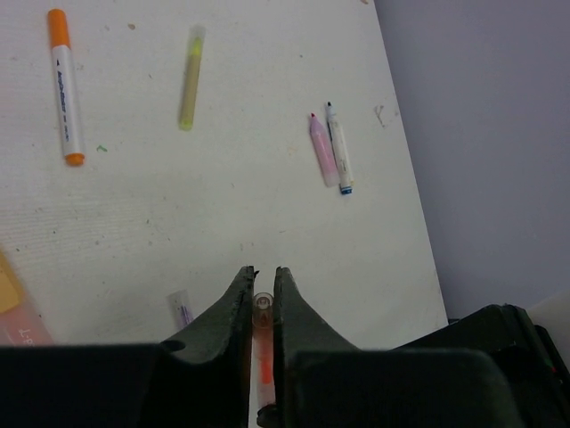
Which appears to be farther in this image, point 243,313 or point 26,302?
point 26,302

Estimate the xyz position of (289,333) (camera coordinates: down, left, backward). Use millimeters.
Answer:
(27, 0, -82)

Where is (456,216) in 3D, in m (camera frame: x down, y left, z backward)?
(-0.001, -0.338, -0.703)

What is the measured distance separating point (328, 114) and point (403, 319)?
35.2 centimetres

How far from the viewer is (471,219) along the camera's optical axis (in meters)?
0.684

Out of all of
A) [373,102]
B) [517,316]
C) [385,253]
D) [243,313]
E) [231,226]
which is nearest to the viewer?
[243,313]

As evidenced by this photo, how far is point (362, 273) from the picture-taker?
0.511 meters

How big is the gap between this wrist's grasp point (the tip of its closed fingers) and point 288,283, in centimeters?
2.5

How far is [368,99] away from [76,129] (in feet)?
1.592

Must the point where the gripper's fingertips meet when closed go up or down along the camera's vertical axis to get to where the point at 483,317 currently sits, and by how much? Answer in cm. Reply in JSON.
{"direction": "down", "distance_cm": 2.1}

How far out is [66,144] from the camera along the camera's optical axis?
0.258 metres

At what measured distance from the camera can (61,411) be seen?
0.029 meters

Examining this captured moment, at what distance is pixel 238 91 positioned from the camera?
398 millimetres

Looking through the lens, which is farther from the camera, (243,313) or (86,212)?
(86,212)

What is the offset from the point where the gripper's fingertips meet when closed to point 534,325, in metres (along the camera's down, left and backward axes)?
(0.026, -0.120, -0.009)

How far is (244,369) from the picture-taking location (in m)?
0.101

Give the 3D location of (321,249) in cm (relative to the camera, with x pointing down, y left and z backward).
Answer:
(4.2, -4.1, -45.5)

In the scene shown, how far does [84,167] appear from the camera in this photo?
10.60 inches

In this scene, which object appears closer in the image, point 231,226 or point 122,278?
point 122,278

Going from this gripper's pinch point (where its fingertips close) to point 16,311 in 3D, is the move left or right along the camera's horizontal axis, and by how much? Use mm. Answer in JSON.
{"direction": "left", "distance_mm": 163}

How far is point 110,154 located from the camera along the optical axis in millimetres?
285

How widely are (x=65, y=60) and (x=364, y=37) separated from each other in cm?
53.9

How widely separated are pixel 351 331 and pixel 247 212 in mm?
226

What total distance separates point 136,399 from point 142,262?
0.911ft

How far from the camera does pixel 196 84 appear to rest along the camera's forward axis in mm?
352

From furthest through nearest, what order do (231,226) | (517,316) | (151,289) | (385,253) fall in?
(385,253)
(231,226)
(151,289)
(517,316)

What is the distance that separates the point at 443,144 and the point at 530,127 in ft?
0.491
